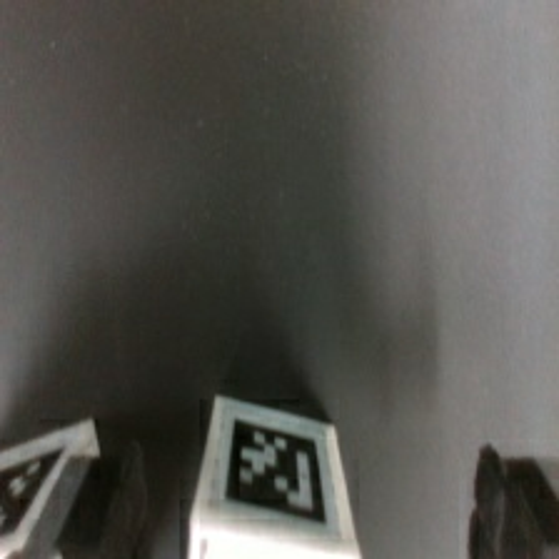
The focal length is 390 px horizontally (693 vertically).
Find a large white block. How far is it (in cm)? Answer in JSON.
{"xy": [273, 485], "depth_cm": 8.2}
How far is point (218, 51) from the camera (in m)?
0.089
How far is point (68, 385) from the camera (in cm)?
9.7
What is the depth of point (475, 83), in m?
0.092
